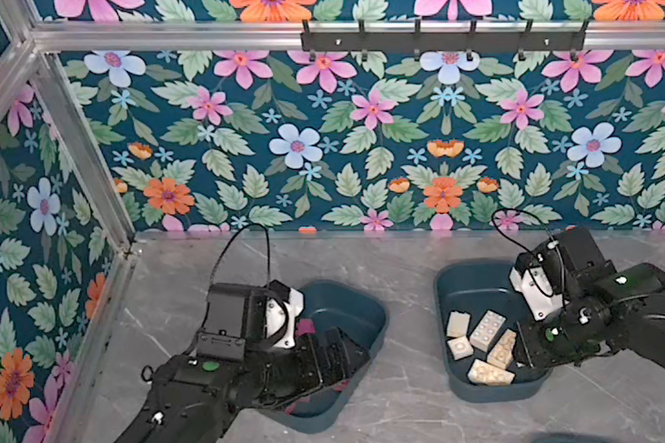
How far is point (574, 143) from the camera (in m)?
1.12
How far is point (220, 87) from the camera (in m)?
1.03
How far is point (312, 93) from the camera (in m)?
1.04
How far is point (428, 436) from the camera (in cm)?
97.2
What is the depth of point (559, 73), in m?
1.01
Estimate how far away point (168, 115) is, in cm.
106.1
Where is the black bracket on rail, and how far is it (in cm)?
(418, 43), 93.3 cm
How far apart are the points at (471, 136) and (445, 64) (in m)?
0.14
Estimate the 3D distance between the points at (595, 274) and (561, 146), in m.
0.47
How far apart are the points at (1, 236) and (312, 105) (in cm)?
48.4
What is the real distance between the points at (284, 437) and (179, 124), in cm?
52.6
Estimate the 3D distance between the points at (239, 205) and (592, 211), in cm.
64.4
